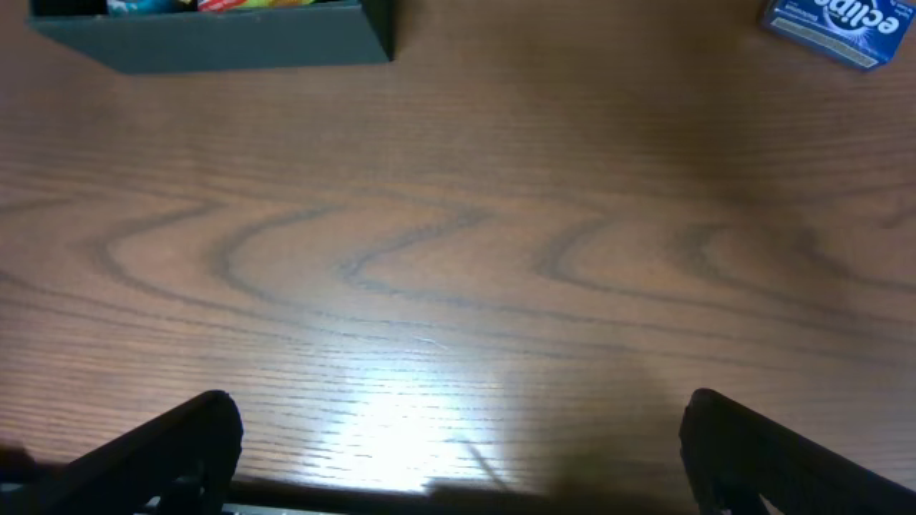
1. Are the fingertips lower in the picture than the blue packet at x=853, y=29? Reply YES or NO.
YES
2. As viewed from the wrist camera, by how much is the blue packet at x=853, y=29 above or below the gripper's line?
up 8.0 centimetres
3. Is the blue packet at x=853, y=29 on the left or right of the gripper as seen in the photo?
right
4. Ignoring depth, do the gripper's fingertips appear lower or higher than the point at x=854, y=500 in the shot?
higher
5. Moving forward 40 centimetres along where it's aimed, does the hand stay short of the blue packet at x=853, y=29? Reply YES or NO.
NO
